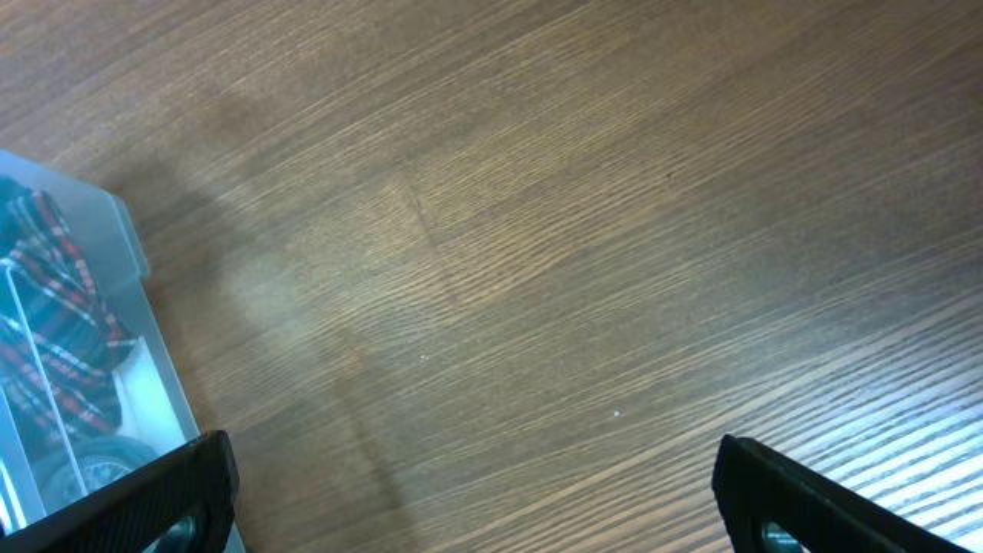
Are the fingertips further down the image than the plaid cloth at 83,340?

yes

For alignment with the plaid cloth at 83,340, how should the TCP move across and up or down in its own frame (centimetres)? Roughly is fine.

left by 23 cm / down by 8 cm

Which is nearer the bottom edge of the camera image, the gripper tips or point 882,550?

point 882,550

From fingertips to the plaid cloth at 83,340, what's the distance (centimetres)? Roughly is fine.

29 cm

